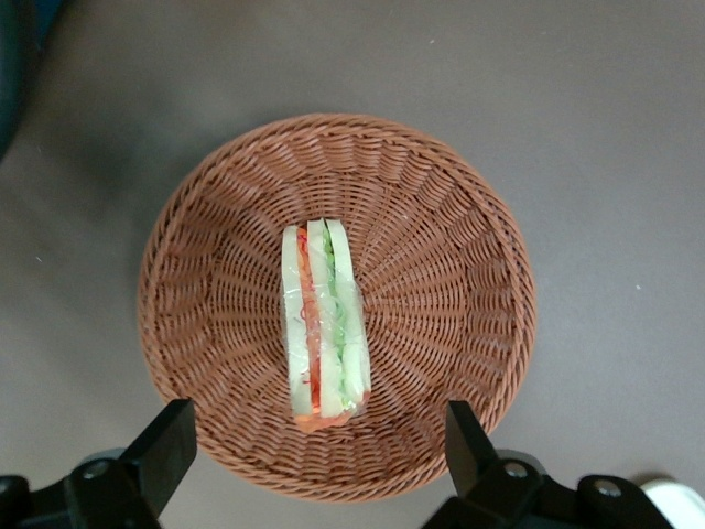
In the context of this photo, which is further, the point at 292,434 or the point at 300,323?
the point at 292,434

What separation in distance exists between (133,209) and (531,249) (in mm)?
337

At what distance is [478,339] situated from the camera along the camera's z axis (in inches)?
13.44

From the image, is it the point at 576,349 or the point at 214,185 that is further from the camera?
the point at 576,349

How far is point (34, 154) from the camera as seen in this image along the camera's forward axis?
1.166ft

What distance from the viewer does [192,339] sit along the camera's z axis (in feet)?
1.135

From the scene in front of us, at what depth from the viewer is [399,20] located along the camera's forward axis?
336 mm

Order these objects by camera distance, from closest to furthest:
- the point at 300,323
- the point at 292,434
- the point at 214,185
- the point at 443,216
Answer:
the point at 300,323, the point at 214,185, the point at 443,216, the point at 292,434

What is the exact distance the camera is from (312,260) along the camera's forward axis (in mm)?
305

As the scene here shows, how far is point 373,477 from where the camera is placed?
334 millimetres

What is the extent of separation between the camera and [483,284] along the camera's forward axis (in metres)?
0.334

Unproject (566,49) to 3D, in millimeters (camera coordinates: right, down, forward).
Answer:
(167, -175, 336)

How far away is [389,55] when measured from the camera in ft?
1.114

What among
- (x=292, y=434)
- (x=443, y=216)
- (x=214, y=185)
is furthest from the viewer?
(x=292, y=434)

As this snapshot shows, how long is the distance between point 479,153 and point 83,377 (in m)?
0.396

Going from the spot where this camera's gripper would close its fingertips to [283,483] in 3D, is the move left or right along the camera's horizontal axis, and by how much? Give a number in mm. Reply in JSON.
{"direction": "left", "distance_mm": 44}

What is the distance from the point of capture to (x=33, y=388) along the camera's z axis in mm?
383

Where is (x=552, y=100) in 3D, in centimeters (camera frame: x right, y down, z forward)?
(15.8, -13.6, 34.1)

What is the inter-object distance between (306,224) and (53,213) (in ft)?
0.723

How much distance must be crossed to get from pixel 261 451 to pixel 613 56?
421mm

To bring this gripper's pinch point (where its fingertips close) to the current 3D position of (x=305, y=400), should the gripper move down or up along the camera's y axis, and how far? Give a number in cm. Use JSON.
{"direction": "down", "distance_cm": 2.3}

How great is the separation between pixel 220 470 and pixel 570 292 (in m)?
0.348

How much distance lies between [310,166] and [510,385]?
22.4cm

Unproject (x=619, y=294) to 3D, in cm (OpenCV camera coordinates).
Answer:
(22.4, 2.1, 36.0)

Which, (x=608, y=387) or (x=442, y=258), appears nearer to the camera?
(x=442, y=258)

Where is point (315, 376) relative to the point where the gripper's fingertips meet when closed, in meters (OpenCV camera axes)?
(-0.011, 0.010, 0.090)

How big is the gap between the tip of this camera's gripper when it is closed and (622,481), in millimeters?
99
